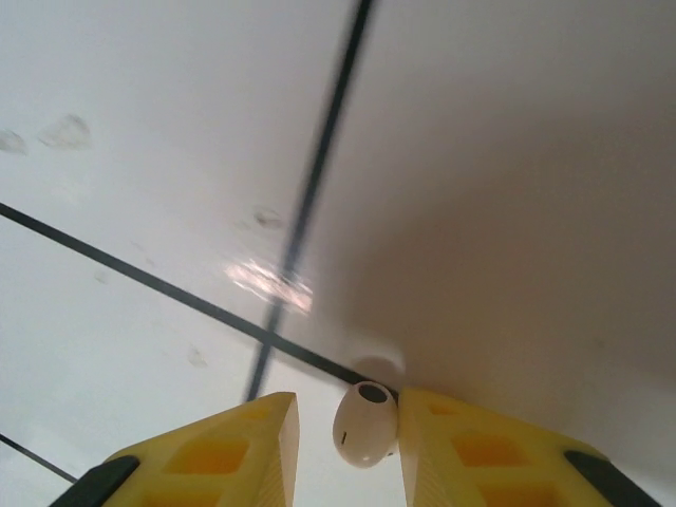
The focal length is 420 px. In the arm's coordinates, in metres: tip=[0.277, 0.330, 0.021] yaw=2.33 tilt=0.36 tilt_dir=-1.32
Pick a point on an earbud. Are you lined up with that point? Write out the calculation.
Earbud: at (364, 423)
Going straight down, the gripper lands at: (348, 408)
Error right in the picture ~ 0.004 m
Error up in the picture ~ -0.003 m
Picture right, in the arm's axes = (cos(yaw), sin(yaw)) = (cos(2.33), sin(2.33)) = (-0.688, 0.725)
Picture up, in the arm's axes = (-sin(yaw), cos(yaw)) = (-0.725, -0.688)
Move = error right * picture right + error up * picture up = 0.004 * (-0.688, 0.725) + (-0.003) * (-0.725, -0.688) = (-0.001, 0.005) m
Target = tip + move = (0.277, 0.330) + (-0.001, 0.005) = (0.276, 0.335) m
Distance to move = sqrt((-0.001)**2 + 0.005**2) = 0.005 m
Lined up (within 0.02 m)? 0.005 < 0.02, so yes
